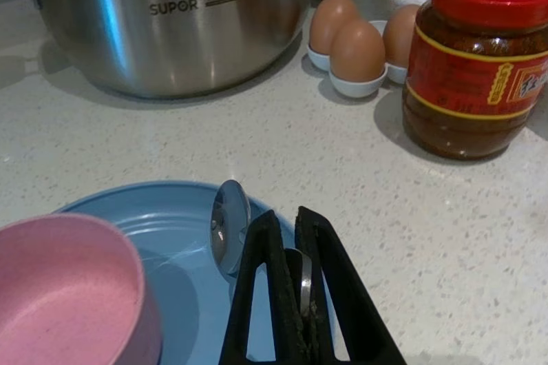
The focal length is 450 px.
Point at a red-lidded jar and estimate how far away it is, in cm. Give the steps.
Pixel: (481, 71)
Edges: (408, 58), (546, 78)
Span in the image = sqrt((546 - 408)**2 + (78 - 58)**2) = 139 px
Actual span ~ 8.3 cm
Distance from the camera = focal length * actual span / span in the image = 450 * 8.3 / 139 = 26.9 cm
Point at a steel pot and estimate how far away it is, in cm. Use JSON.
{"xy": [169, 36], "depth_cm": 33.6}
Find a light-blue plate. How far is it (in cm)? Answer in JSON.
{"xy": [182, 222], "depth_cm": 29.0}
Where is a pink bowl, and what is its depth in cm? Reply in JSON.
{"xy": [17, 325], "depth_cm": 24.7}
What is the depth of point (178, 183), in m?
0.287
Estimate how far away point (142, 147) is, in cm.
36.1
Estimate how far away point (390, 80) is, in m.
0.387
